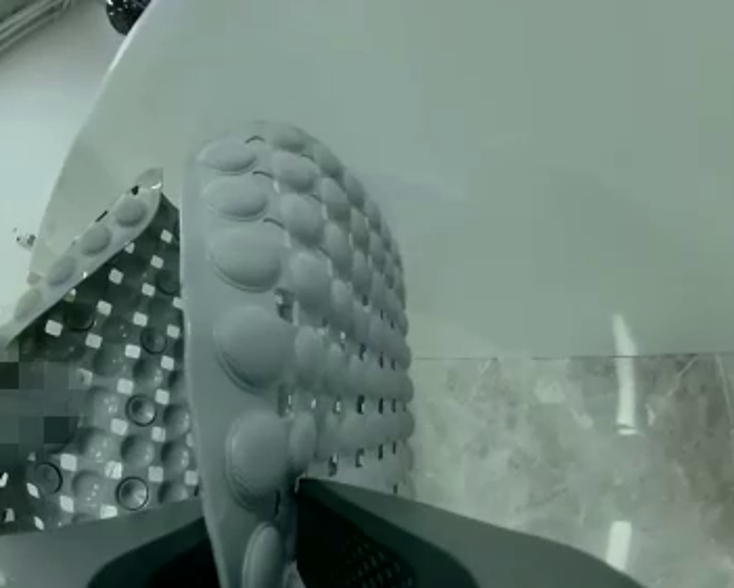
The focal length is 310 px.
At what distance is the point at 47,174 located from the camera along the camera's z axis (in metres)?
2.141

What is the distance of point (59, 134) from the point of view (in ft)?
7.399

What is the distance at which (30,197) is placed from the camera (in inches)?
78.13

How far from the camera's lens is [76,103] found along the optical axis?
2.408m

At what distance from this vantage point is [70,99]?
233.8 cm

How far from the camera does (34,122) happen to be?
1997 mm

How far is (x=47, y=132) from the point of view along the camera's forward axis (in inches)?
83.84
